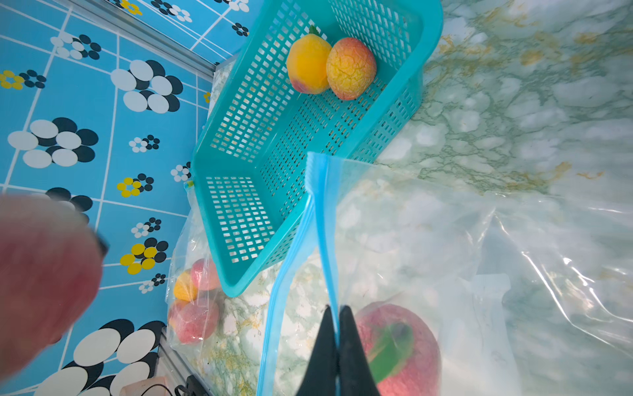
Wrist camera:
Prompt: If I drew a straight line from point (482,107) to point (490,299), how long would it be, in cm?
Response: 17.5 centimeters.

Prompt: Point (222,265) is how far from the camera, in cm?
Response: 28.7 centimeters.

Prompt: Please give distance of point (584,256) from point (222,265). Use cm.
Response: 35.9 centimeters.

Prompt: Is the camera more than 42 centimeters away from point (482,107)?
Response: No.

